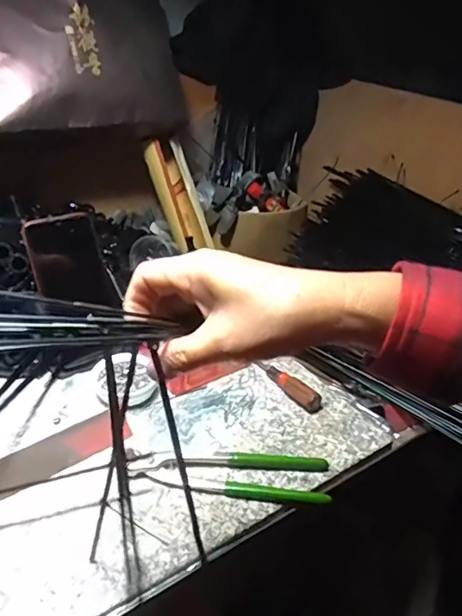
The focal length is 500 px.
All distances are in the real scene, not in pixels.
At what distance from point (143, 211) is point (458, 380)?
28.14 inches

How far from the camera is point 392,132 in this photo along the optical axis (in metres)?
0.79

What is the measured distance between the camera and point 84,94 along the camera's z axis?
2.187 feet

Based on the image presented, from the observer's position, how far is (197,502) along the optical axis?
0.46m

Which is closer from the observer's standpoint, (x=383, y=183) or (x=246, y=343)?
(x=246, y=343)

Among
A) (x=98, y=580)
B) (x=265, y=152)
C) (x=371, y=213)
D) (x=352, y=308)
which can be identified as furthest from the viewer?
(x=265, y=152)

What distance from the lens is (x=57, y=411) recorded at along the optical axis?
1.785ft

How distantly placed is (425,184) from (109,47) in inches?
19.52

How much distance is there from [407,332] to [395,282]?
3.4 centimetres

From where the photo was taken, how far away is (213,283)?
0.914ft

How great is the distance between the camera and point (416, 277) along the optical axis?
0.935ft

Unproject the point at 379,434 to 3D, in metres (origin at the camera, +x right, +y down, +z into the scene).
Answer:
(0.164, 0.140, 0.547)

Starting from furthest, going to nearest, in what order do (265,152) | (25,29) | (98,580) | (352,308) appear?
(265,152) > (25,29) > (98,580) > (352,308)

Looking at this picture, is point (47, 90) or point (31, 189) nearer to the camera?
point (47, 90)

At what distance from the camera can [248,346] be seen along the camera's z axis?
0.892ft

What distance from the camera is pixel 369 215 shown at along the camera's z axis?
80.0 cm

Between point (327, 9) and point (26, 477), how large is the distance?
75.9cm

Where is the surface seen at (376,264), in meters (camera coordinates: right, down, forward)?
(0.216, -0.064, 0.760)

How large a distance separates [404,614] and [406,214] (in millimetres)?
813

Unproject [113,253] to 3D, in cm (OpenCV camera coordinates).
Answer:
(-17.9, -8.1, 77.6)

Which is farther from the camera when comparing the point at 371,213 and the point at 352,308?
the point at 371,213

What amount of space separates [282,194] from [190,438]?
0.55 m

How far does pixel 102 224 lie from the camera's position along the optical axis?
0.84 m
